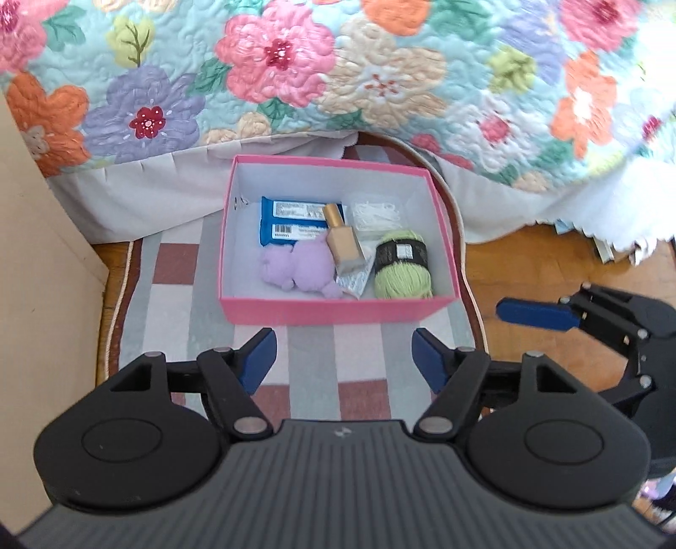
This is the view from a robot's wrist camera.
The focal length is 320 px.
**What is the Euclidean distance between the gold-capped bottle at (x=342, y=241) and the green yarn ball at (x=404, y=270)? Reply in plain English.**
3.7in

**what is distance between the lilac plush toy at (x=302, y=268) and the floral quilt at (x=338, y=68)
Reply in plain English.**
roughly 10.2in

**Find the distance between the lilac plush toy at (x=302, y=268) and the camera. Reply in plain English.**
It's about 16.6in away.

**What's the spatial distance between the striped rug at (x=169, y=304) and the pink box at (x=338, y=311)? Reply in plain English.**
That's roughly 9.3in.

**Need to know the nearer one: the floral quilt at (x=338, y=68) or the gold-capped bottle at (x=342, y=241). Reply in plain English.**
The closer one is the floral quilt.

